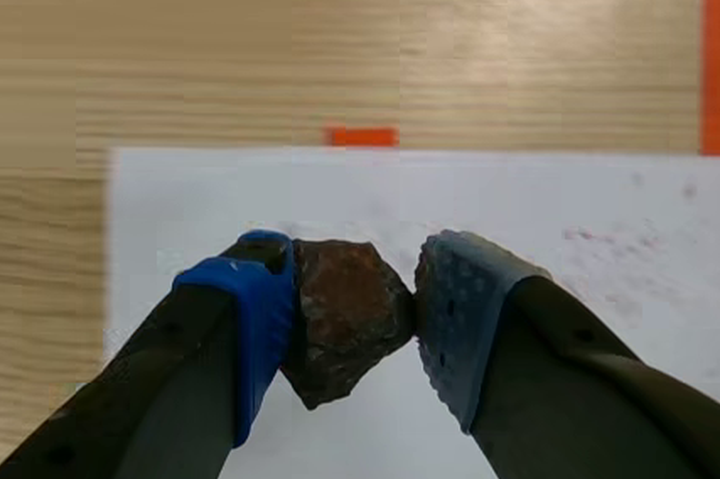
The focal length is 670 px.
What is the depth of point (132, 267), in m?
0.19
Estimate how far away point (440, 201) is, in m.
0.18
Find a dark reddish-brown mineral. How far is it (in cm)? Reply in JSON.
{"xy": [338, 333], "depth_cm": 12.5}
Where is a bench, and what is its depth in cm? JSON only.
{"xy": [7, 64], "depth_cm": 18.9}
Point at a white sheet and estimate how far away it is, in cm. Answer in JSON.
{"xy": [629, 204], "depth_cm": 18.0}
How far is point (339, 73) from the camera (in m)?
0.18
